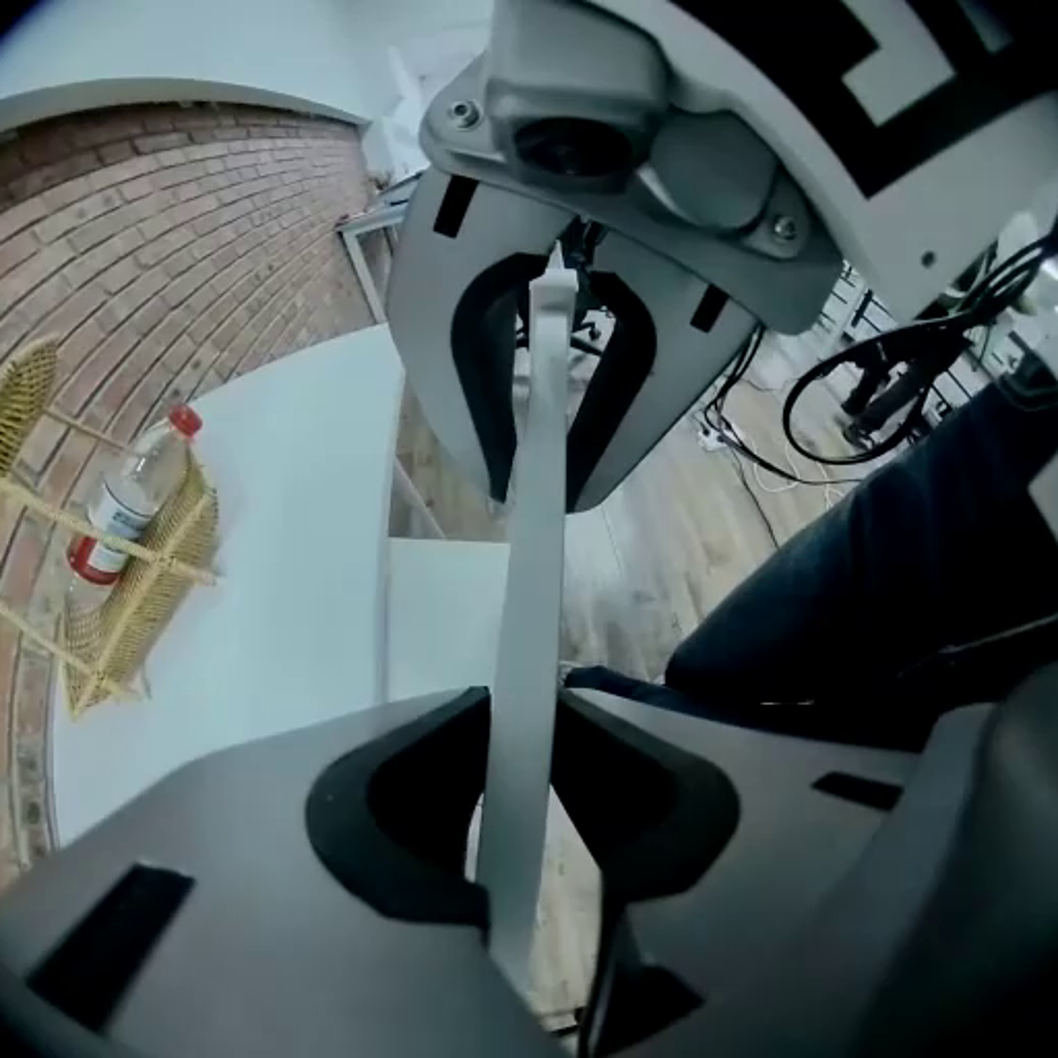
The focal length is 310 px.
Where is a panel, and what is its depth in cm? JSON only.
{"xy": [527, 618], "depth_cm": 9.6}
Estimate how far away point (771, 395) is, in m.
1.281
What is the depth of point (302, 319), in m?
0.933
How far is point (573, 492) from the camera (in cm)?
12.1
